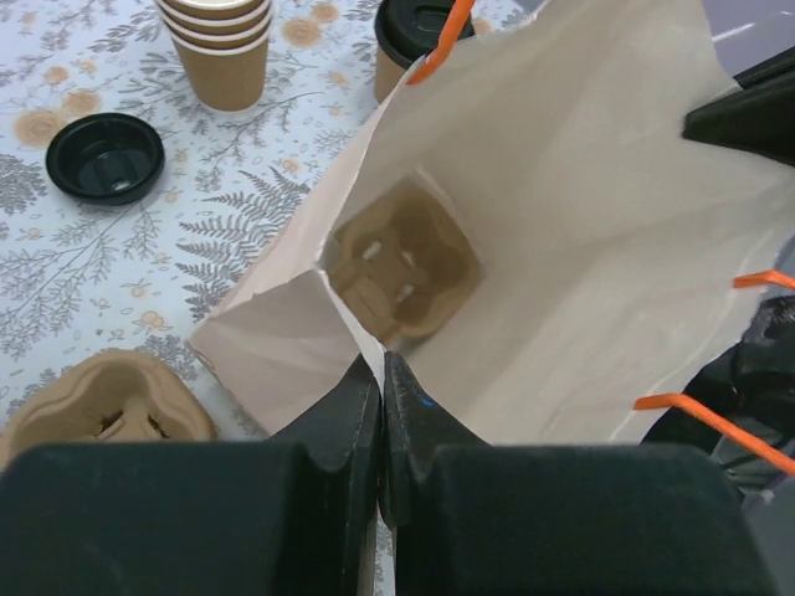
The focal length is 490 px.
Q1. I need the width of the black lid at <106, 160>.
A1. 89 millimeters

